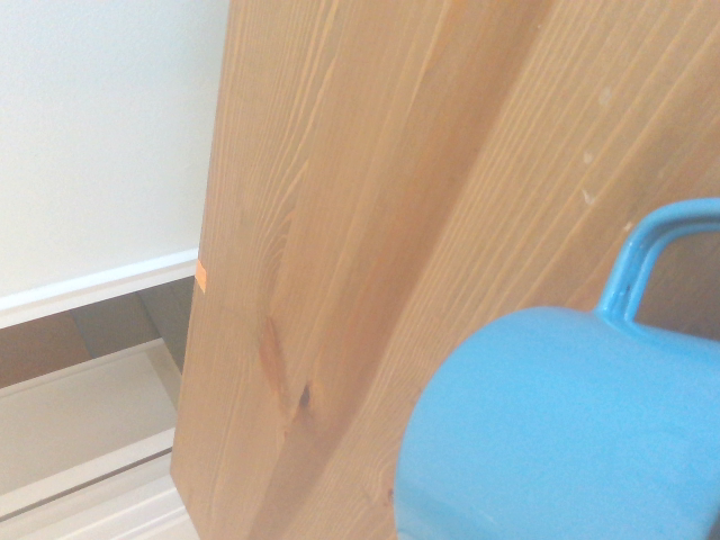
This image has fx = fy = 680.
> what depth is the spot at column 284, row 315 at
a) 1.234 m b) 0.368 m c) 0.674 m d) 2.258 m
b) 0.368 m
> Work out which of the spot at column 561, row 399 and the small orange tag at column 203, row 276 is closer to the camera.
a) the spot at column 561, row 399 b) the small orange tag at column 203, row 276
a) the spot at column 561, row 399
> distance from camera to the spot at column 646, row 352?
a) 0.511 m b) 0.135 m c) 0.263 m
b) 0.135 m
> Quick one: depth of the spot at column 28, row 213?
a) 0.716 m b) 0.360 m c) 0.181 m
a) 0.716 m
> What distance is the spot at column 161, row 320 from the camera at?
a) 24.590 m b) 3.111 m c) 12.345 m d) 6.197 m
b) 3.111 m
